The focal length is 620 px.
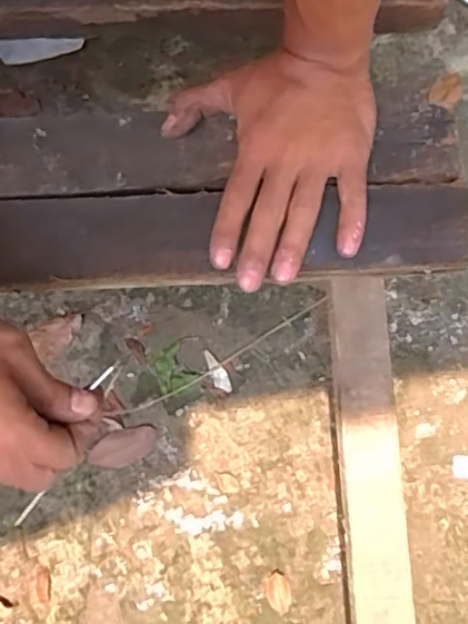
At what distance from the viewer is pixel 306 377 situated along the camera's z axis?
2.348 feet

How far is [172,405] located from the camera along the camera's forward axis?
724 millimetres

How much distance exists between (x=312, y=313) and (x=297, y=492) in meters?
0.201

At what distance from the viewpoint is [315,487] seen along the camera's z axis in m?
0.700

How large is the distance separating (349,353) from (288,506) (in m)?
0.330

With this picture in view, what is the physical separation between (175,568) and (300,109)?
52.0cm

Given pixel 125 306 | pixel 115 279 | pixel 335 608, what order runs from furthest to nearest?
pixel 125 306, pixel 335 608, pixel 115 279

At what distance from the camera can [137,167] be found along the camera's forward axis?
0.421 m

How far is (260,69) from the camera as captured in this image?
401 mm

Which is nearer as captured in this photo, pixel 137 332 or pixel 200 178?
pixel 200 178

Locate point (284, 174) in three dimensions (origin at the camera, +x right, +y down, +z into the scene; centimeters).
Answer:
(3.2, -8.7, 38.5)

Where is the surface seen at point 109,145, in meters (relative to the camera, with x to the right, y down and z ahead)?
(-0.084, -0.114, 0.424)

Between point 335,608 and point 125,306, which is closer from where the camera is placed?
point 335,608

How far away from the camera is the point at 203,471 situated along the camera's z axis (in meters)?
0.710

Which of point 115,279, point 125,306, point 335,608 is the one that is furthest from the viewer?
point 125,306

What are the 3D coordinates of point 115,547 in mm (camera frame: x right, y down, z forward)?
(-127, 254, 702)

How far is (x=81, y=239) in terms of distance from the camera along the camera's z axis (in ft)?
1.339

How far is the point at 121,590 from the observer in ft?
2.279

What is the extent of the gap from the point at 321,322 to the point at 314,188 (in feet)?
1.142

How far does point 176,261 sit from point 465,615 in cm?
52.7

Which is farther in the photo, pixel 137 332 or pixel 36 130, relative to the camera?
pixel 137 332

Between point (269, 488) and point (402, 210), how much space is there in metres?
0.412

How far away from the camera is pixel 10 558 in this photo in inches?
27.88
